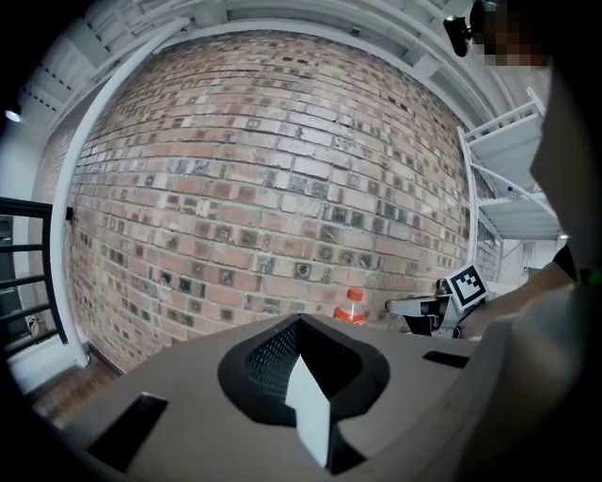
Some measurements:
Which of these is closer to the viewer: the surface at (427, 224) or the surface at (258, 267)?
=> The surface at (258, 267)
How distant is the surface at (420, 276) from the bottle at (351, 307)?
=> 43.5 centimetres
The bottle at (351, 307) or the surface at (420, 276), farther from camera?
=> The surface at (420, 276)
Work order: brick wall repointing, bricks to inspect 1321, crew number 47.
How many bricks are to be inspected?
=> 1321 bricks
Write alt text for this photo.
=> A fisheye view from a gripper facing a brick wall in a room with white shelving.
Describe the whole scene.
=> A wide fisheye view shows a weathered brick wall filling most of the background, with white beams overhead and white shelves on the right. A grey surface with a black-rimmed opening is in the foreground, and a bottle and a device bearing a black-and-white square marker are behind it. Black railings stand on the left.
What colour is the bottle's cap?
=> Orange-red
